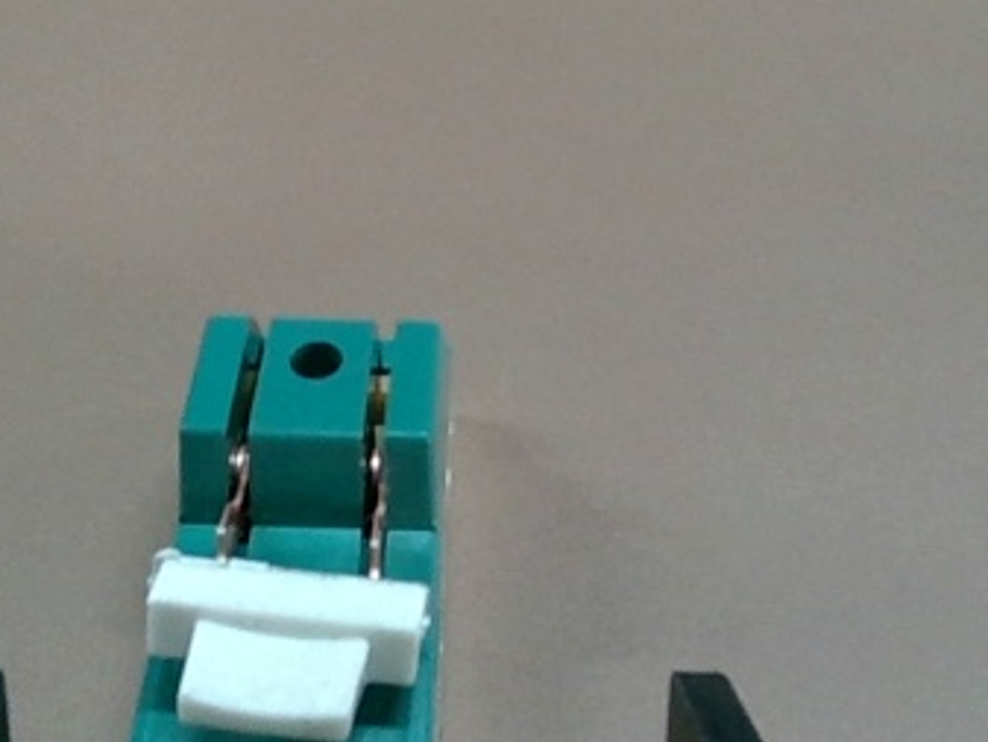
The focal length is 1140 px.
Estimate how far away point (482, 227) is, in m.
0.288
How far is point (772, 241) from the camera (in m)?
0.284
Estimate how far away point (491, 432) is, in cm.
23.9
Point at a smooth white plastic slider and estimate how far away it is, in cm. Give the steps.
Location: (279, 646)
Edges: (148, 632), (418, 670)
Span in pixels = sqrt((418 - 148)**2 + (670 - 632)**2) = 273 px
Real span ~ 3.7 cm
Depth = focal length * real span / span in pixels = 1140 * 3.7 / 273 = 15.5 cm
